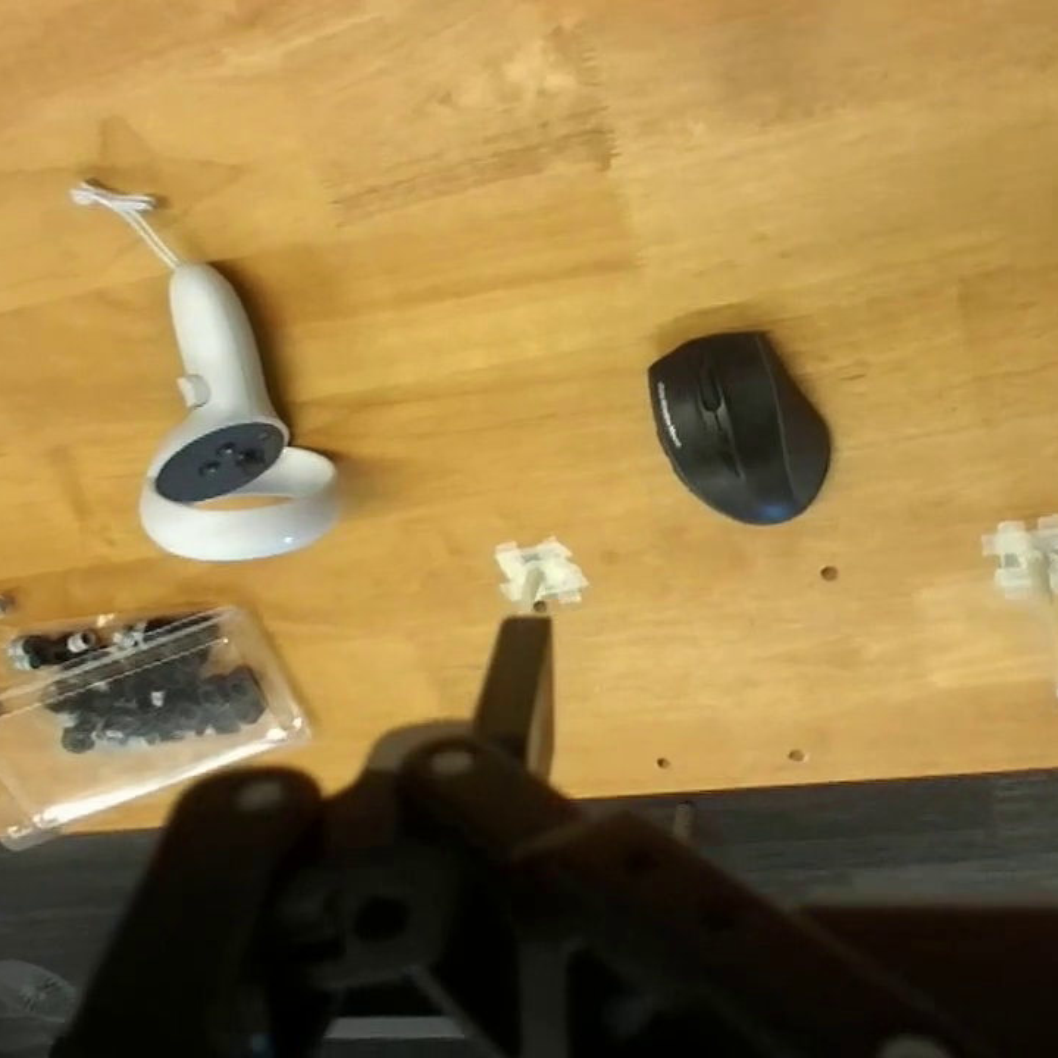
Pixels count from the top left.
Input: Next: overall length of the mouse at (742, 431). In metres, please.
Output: Roughly 0.096 metres
